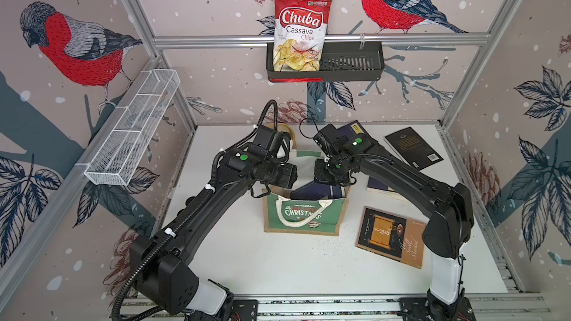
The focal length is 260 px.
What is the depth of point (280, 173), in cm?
68.7
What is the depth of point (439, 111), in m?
1.23
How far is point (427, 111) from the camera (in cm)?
122.8
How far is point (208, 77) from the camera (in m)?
1.09
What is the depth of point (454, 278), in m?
0.58
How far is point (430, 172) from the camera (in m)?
1.06
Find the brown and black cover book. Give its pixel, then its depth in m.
(389, 235), 0.878 m
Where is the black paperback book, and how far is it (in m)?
(407, 139), 1.150 m
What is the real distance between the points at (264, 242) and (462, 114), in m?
1.00
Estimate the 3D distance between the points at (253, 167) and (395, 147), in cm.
77.3
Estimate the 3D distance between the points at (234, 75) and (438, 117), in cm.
94.9
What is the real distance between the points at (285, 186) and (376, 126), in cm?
66.1
